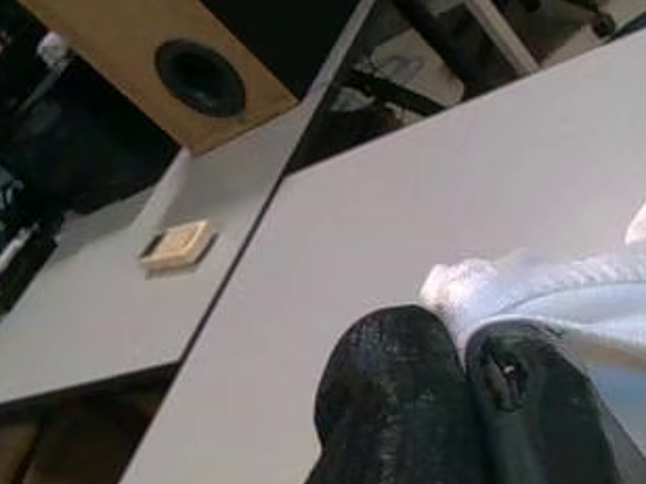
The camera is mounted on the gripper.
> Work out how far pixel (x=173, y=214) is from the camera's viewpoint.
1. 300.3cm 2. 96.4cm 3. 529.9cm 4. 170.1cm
2
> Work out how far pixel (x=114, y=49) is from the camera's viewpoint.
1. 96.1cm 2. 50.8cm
1
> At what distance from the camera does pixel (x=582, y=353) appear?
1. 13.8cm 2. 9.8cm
2
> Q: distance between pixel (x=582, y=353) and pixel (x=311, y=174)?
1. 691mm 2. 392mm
1
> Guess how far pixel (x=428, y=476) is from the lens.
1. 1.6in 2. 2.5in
2
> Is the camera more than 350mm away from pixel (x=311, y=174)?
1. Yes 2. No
1
